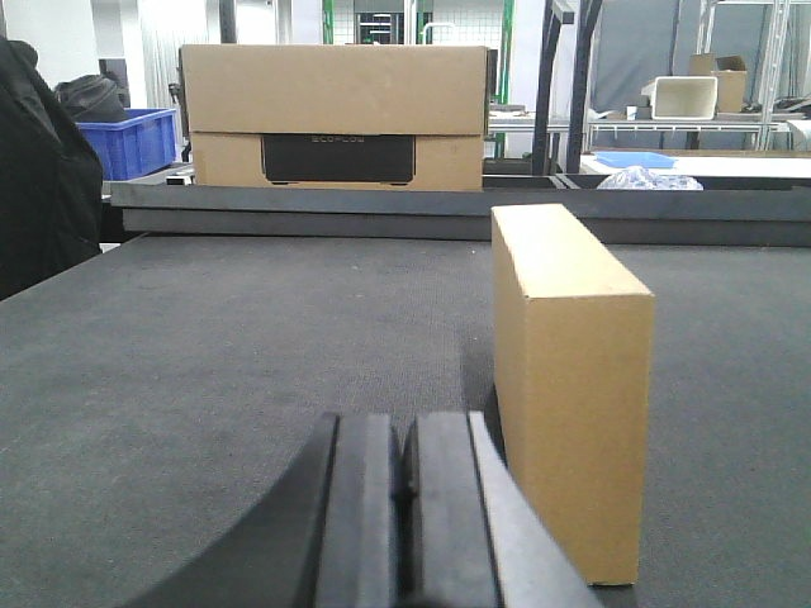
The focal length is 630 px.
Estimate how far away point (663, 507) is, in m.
0.37
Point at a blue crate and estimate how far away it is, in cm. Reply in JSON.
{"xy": [133, 146], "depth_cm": 163.5}
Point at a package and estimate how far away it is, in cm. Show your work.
Position in the image: (283, 114)
Edge pixels: (188, 116), (485, 118)
Size in pixels = sqrt((485 - 188)^2 + (118 - 116)^2) = 297 px
Actual size: about 45.9 cm
Distance = focal length * actual size / size in pixels = 630 * 45.9 / 297 = 97.4 cm
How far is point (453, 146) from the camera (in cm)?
98.7
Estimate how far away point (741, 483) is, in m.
0.39
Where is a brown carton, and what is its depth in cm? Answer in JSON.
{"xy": [573, 310], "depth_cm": 26.9}
